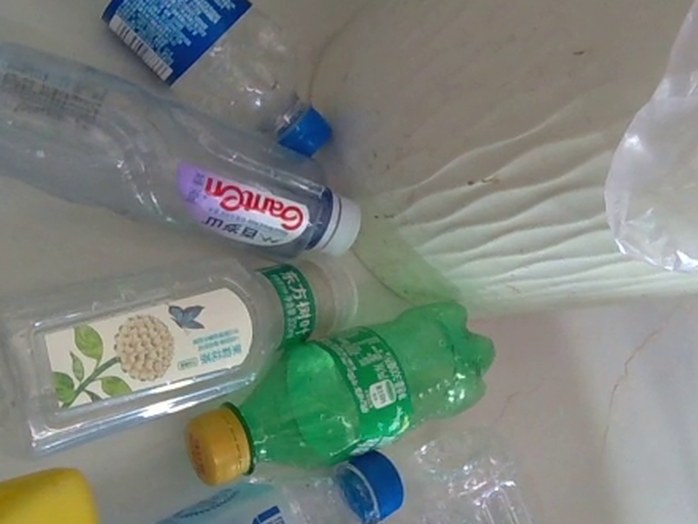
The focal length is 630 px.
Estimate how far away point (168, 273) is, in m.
0.245
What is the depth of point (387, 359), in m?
0.291
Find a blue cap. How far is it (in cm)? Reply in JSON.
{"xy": [308, 132], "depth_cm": 32.0}
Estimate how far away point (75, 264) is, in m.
0.272
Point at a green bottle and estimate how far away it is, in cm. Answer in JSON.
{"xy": [345, 394], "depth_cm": 27.3}
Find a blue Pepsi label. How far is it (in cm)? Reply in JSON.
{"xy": [178, 5], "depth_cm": 27.0}
